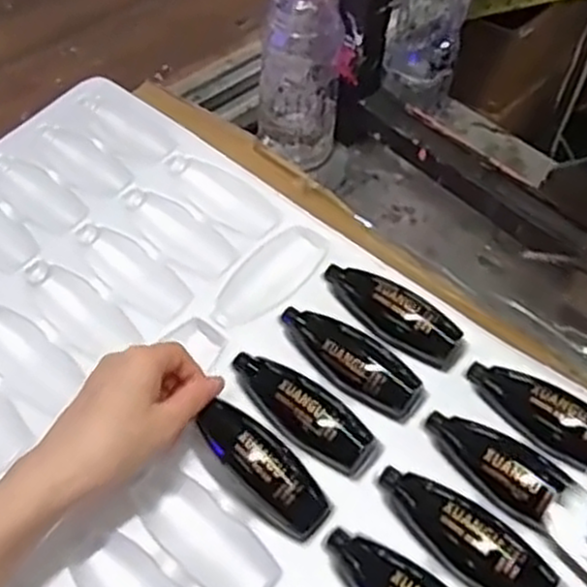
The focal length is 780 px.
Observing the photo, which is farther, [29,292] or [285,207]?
[285,207]

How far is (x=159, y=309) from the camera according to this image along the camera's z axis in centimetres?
57.5

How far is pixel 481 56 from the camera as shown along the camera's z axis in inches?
53.32

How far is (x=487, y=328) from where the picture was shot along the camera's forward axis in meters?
0.57

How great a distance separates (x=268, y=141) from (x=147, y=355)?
0.968ft

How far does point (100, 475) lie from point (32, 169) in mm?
321

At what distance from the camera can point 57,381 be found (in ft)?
1.77

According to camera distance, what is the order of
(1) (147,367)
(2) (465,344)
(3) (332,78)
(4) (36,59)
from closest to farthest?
(1) (147,367), (2) (465,344), (3) (332,78), (4) (36,59)

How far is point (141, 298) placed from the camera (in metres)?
0.58

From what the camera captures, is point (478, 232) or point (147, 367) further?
point (478, 232)

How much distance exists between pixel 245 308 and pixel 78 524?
7.36 inches

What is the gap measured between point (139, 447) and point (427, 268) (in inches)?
11.18

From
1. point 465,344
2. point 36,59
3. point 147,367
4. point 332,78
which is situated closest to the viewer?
point 147,367

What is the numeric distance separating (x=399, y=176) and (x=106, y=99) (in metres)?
0.28

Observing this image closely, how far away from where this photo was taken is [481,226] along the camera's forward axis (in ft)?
2.19

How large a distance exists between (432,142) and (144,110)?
0.25 m

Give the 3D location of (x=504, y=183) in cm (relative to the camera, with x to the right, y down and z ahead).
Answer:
(16.0, -8.8, 62.6)

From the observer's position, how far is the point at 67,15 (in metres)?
0.90

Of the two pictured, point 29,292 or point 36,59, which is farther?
point 36,59

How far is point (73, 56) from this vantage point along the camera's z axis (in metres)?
0.87

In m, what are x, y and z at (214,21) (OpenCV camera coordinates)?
(-0.099, -0.348, 0.953)

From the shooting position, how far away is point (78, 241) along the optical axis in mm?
605

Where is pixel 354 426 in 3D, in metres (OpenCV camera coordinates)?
(0.035, 0.080, 0.515)
